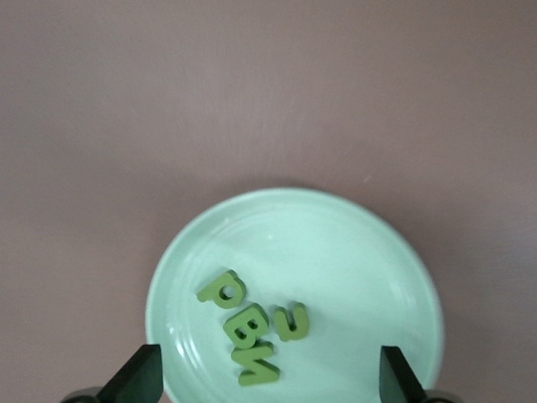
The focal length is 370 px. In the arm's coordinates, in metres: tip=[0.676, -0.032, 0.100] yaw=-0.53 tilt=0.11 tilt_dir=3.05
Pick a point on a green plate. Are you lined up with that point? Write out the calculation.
Green plate: pixel (386, 261)
Where the gripper would land: (293, 294)
Offset right in the picture ≈ 0.064 m
Offset up in the picture ≈ 0.027 m
Picture right, in the arm's axes = (cos(yaw), sin(yaw)) = (cos(-0.53), sin(-0.53)) = (0.863, -0.506)
Picture up, in the arm's axes = (-sin(yaw), cos(yaw)) = (0.506, 0.863)
Move = offset right * picture right + offset up * picture up = 0.064 * (0.863, -0.506) + 0.027 * (0.506, 0.863) = (0.069, -0.009) m
New position = tip + move = (0.676, -0.032) + (0.069, -0.009) = (0.745, -0.041) m
Length of the move = sqrt(0.069^2 + (-0.009)^2) = 0.070 m
Lined up (within 0.02 m)? 0.070 >= 0.02, so no
